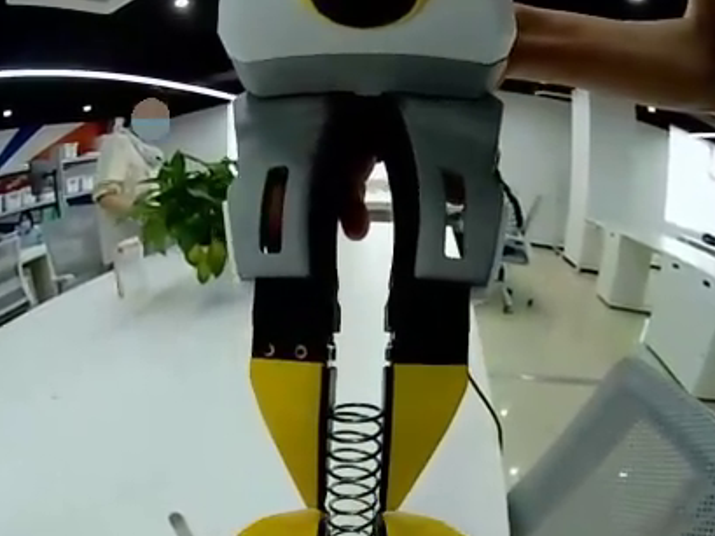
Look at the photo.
Question: Would you say the point at [500, 58] sits under 6 cm away from the camera? Reply YES or NO.
Answer: NO

Question: Is the point at [506, 364] nearer the camera than the point at [579, 128] is? Reply YES or NO.
Answer: YES

Question: If I'm looking through this camera, how far away is the point at [591, 126]?
Answer: 365 cm

Question: From the camera's viewpoint, is the point at [226, 166] closer in than the point at [285, 489]? Reply YES or NO.
Answer: NO

Question: How far away does the point at [626, 158] sit from the point where this was shot?
Answer: 363 cm

